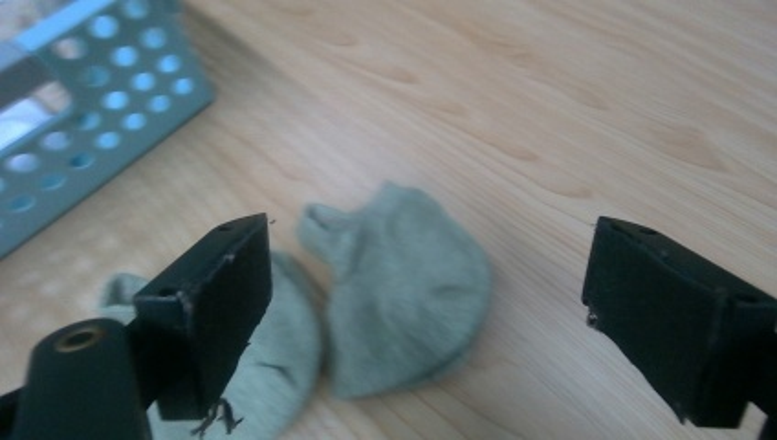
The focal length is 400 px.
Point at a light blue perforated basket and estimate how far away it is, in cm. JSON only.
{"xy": [109, 46], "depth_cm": 16.1}
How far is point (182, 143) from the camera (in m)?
0.218
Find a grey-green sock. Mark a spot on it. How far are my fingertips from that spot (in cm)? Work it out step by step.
Where the fingertips would meet: pixel (419, 250), depth ~ 11.2 cm
Grey-green sock: pixel (405, 261), depth ~ 17.1 cm
Forward = object depth - fingertip depth = 17.1 - 11.2 = 5.9 cm
Right of the fingertips ~ -0.1 cm
Down from the fingertips ~ 0.9 cm
Total distance = sqrt(forward**2 + right**2 + down**2) = sqrt(5.9**2 + (-0.1)**2 + 0.9**2) = 6.0 cm
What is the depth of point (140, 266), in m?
0.187
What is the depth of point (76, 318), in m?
0.176
